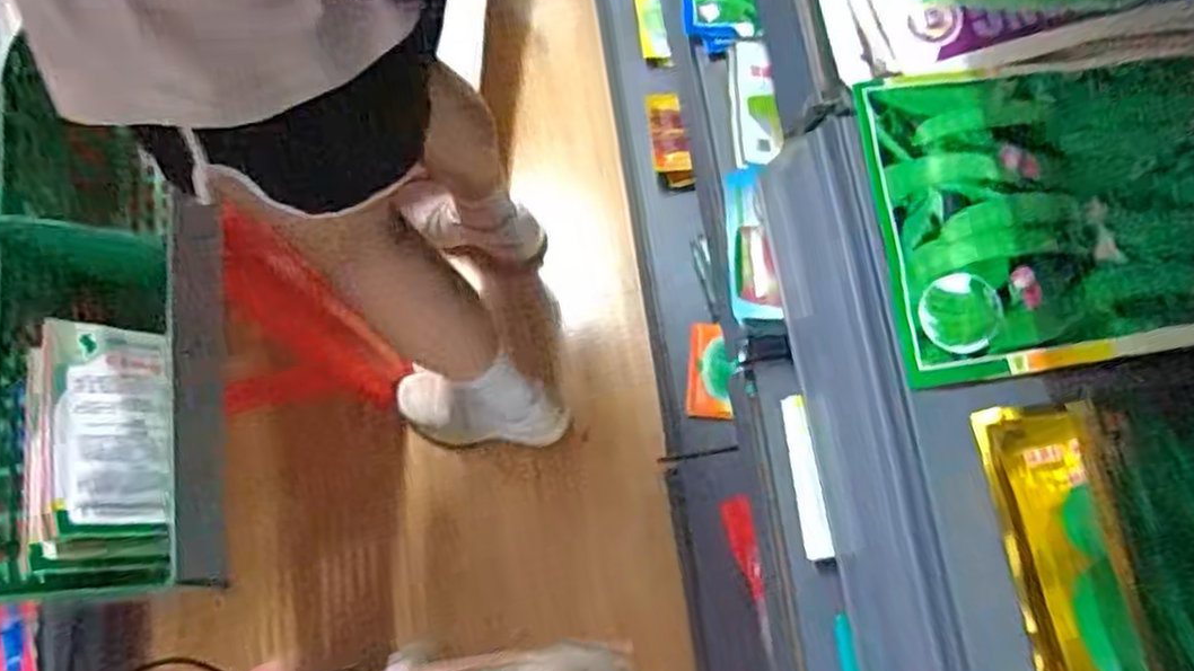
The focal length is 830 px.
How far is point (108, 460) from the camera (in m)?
0.683
